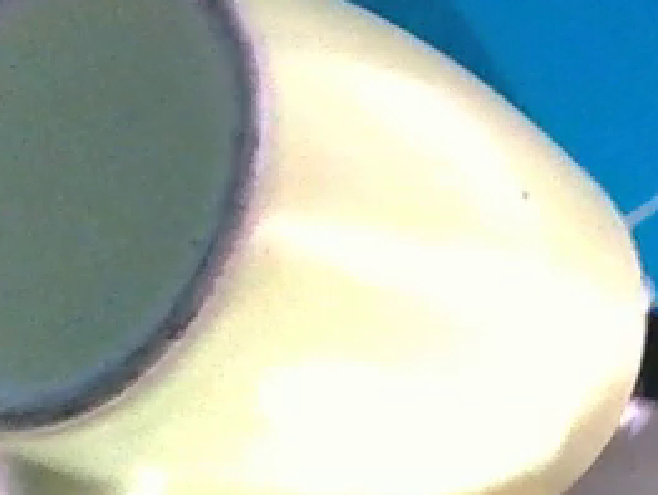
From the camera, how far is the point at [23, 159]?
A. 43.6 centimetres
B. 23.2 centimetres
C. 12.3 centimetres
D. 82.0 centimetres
C
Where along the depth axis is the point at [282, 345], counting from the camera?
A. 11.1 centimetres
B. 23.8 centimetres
A
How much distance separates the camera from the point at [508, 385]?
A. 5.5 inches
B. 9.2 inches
A
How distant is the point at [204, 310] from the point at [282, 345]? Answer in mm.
11 millimetres
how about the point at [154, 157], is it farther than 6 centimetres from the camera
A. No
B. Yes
B
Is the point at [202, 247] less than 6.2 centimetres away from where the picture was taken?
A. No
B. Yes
A
